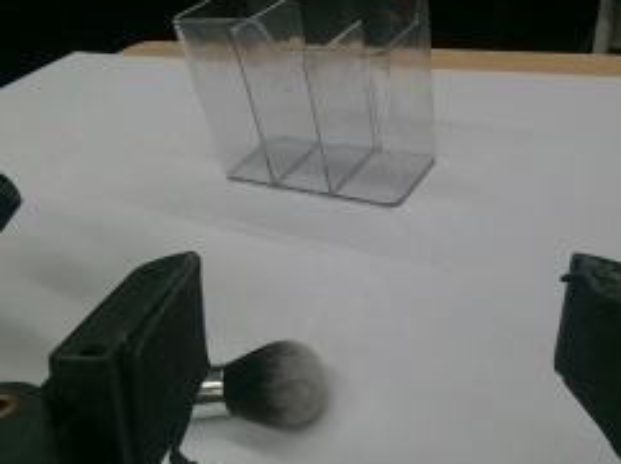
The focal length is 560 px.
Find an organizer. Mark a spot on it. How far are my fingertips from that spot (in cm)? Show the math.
Where the fingertips would meet: at (381, 309), depth ≈ 11.2 cm
Organizer: at (306, 52), depth ≈ 26.7 cm
Ahead = object depth - fingertip depth = 26.7 - 11.2 = 15.5 cm
Right of the fingertips ≈ -2.4 cm
Down from the fingertips ≈ -11.4 cm
Distance = √(ahead² + right² + down²) = √(15.5² + (-2.4)² + (-11.4)²) = 19.4 cm
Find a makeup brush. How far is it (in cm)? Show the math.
Pixel: (268, 385)
Edges: (258, 420), (270, 344)
Span in the image = √((270 - 258)² + (420 - 344)²) = 77 px
Actual span ≈ 2.7 cm
Depth = focal length · actual span / span in the image = 560 · 2.7 / 77 = 19.6 cm
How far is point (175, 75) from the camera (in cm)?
54.0
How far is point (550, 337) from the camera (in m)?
0.221
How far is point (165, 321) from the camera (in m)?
0.080
